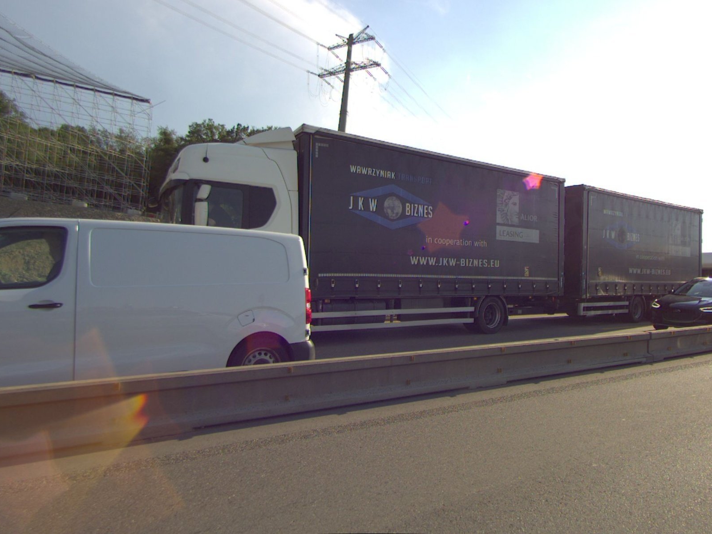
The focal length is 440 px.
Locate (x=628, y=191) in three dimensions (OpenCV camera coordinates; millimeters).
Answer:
(8723, -2337, 13684)

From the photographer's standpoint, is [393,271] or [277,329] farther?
[393,271]

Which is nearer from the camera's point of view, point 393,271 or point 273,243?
point 273,243

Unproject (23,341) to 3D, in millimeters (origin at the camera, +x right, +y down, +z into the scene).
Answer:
(-2845, 619, 3890)

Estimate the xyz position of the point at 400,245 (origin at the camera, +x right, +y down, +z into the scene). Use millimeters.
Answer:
(954, -434, 9260)

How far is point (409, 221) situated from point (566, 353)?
4085mm

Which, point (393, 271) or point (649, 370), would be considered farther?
point (393, 271)

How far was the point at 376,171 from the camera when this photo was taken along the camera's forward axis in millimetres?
9004

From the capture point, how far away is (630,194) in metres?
13.7

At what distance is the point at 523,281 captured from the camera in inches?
441

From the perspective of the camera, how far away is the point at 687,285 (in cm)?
1287

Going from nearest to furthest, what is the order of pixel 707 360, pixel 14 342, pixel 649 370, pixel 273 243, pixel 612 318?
1. pixel 14 342
2. pixel 273 243
3. pixel 649 370
4. pixel 707 360
5. pixel 612 318

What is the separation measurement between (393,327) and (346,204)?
3416 mm

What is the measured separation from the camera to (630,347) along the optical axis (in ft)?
24.3

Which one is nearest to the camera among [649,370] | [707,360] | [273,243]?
[273,243]

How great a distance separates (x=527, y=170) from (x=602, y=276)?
14.5ft

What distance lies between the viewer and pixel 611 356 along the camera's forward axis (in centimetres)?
699

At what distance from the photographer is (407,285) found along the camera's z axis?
9342 millimetres

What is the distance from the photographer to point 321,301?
533cm

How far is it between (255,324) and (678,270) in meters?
16.6

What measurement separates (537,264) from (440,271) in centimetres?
342

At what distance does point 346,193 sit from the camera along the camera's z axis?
866 cm

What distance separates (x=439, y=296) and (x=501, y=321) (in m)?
1.69
